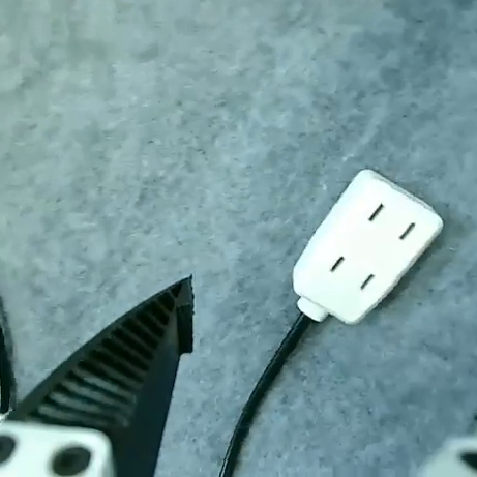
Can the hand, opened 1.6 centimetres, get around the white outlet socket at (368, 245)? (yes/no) No
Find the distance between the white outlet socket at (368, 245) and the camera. Roughly 15.4 centimetres.
